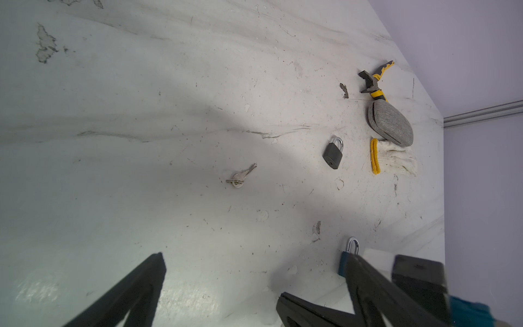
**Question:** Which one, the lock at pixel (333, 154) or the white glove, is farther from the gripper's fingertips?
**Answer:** the white glove

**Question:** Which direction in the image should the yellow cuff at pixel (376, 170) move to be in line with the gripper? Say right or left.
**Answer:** left

